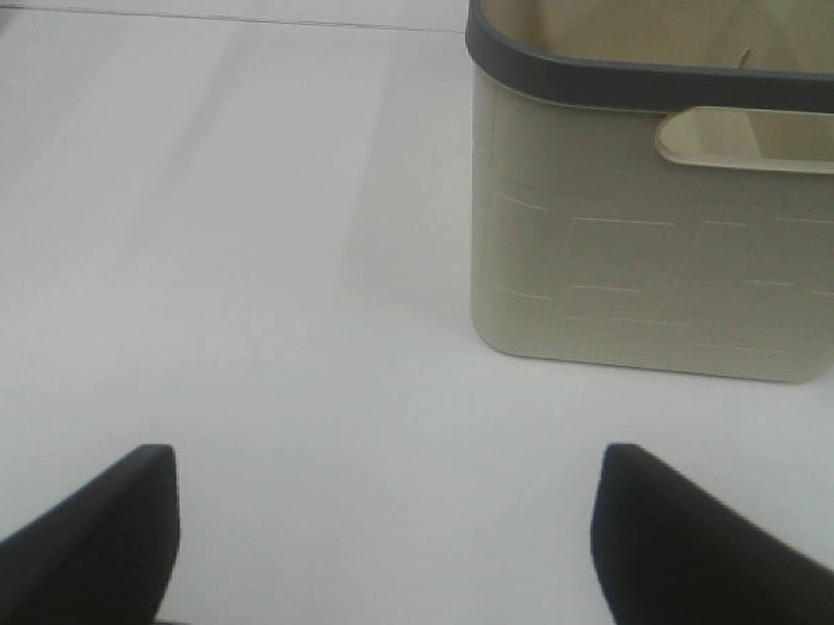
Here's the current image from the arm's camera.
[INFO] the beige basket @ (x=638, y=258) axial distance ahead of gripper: 9in
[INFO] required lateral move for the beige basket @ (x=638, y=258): Right
